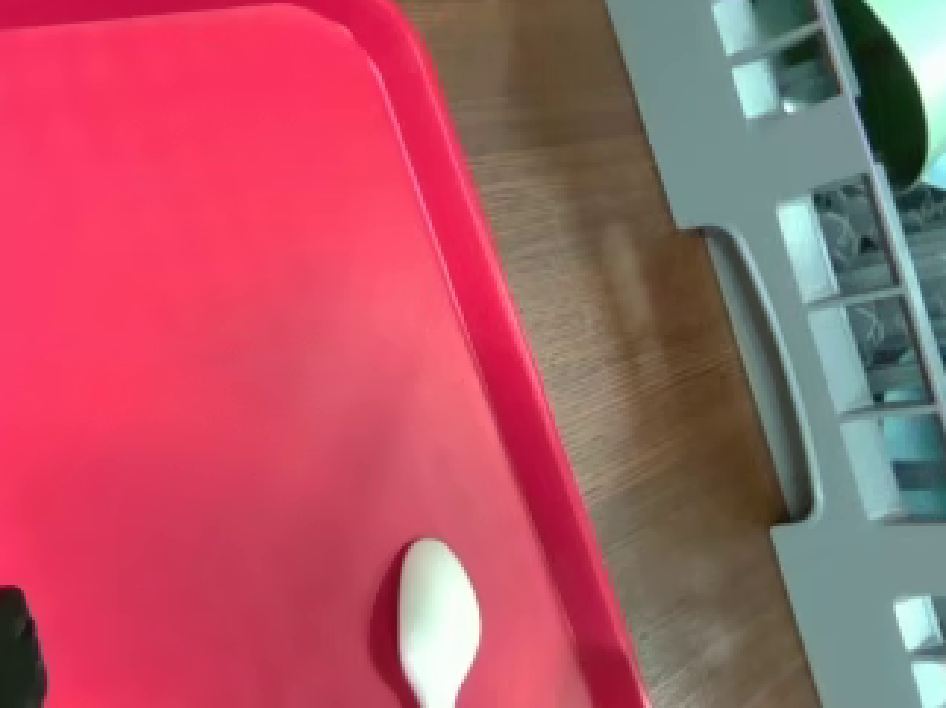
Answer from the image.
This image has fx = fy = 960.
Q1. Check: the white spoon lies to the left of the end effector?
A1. yes

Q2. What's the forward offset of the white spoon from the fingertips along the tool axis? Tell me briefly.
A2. That'd be 17.3 cm.

